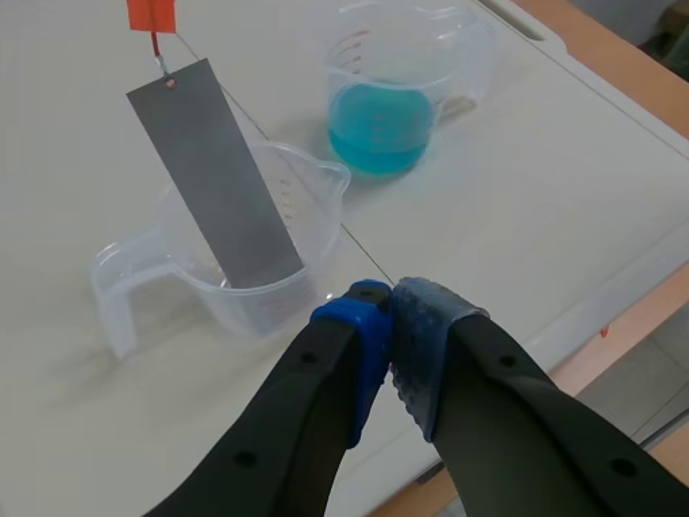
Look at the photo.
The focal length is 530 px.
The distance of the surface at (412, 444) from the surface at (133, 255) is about 180 millimetres.
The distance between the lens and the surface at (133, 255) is 266 millimetres.
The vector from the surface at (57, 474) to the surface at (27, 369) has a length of 69 millimetres.
